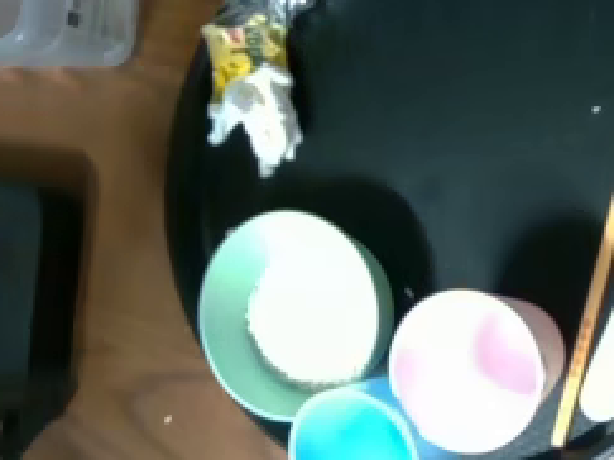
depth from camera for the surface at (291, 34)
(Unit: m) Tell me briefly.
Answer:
Somewhere near 0.533 meters.
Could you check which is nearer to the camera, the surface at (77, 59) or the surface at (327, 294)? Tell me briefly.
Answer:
Closer: the surface at (327, 294)
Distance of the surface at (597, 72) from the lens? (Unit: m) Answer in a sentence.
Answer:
The camera is 0.429 meters from the surface at (597, 72).
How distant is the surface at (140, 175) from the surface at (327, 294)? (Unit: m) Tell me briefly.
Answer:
0.178 meters
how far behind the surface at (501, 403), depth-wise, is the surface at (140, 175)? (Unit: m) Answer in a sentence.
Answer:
It's 0.232 meters deeper.
